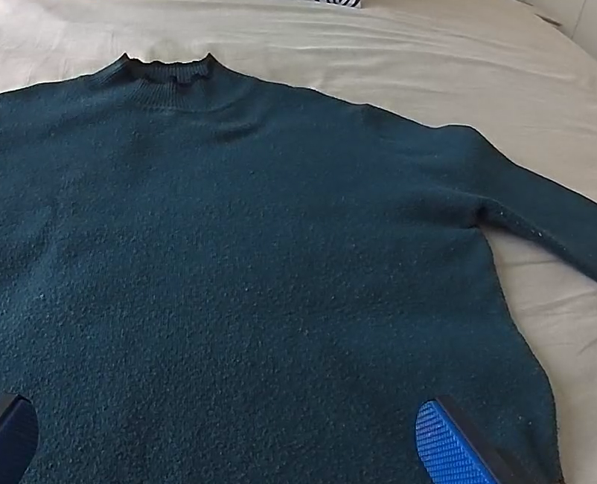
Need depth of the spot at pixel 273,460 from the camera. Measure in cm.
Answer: about 20.9 cm
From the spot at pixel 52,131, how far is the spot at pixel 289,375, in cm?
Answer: about 30.2 cm
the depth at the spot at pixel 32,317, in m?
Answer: about 0.236 m
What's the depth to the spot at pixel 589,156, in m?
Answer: about 0.567 m
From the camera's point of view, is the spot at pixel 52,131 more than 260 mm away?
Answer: yep
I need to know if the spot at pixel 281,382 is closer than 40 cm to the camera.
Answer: yep
